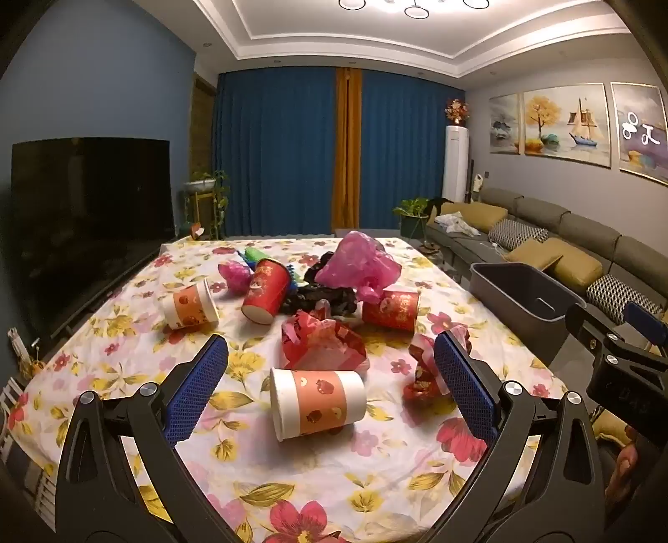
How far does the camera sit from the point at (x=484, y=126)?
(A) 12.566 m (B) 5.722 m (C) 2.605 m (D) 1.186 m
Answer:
C
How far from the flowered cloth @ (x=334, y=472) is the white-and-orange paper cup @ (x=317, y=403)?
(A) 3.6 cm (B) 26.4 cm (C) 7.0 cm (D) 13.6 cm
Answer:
C
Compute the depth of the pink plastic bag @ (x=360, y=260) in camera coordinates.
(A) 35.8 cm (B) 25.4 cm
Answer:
A
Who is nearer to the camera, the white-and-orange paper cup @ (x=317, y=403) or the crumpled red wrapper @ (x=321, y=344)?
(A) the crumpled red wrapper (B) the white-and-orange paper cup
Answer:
B
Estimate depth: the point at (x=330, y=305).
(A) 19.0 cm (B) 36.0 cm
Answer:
B
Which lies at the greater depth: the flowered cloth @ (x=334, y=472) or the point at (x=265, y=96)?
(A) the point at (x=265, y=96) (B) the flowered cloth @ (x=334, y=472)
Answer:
A
